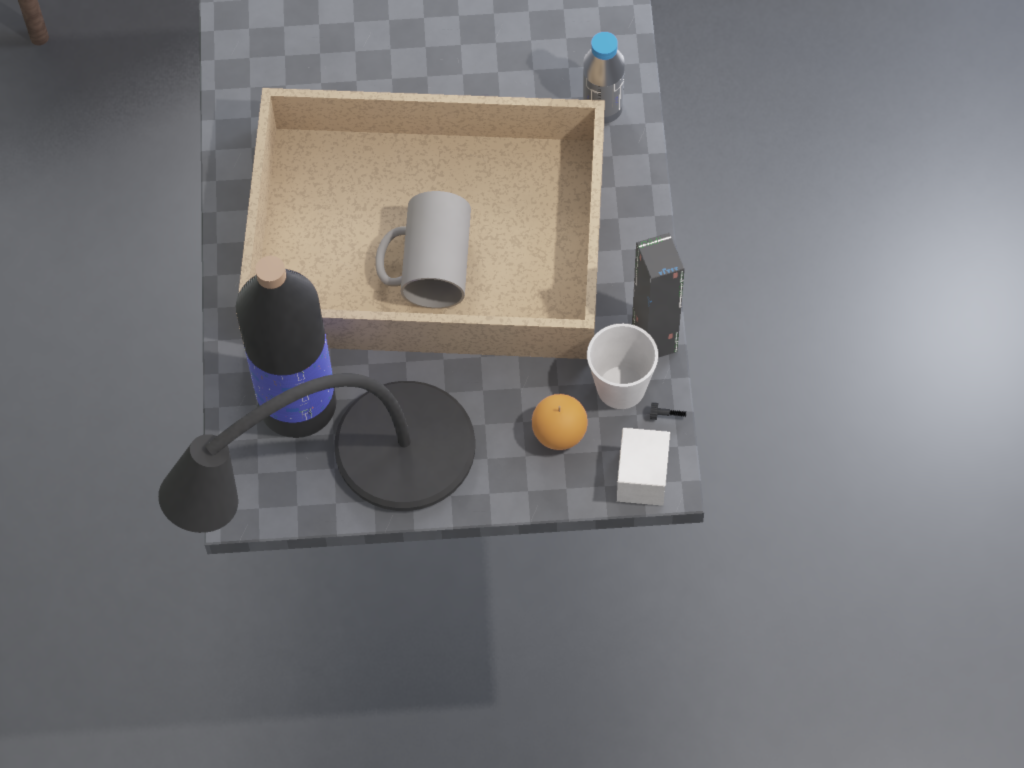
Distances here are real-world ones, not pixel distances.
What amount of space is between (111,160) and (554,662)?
3.357 feet

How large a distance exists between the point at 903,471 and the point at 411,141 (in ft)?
3.033

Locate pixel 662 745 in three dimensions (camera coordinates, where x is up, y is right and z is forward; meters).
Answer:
(-0.475, 0.198, 3.410)

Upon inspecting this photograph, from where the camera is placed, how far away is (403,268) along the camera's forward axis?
2.948 meters

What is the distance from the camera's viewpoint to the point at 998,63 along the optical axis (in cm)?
387.9

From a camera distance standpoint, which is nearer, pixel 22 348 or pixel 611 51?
pixel 611 51

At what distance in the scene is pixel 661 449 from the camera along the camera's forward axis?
2.838 m

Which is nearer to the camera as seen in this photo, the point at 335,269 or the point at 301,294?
the point at 301,294

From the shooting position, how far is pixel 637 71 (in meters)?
3.123

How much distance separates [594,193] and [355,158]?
305 millimetres

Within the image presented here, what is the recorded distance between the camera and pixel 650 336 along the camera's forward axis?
2.870m

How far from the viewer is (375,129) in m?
3.081

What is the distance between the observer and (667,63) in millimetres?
3890

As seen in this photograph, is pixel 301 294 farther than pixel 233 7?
No

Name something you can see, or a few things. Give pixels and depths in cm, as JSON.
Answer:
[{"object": "block", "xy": [643, 466], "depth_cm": 282.9}]

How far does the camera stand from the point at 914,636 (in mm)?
3473

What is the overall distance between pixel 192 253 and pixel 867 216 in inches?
38.61

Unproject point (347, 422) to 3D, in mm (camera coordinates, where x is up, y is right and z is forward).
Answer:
(-43, -184, 2899)
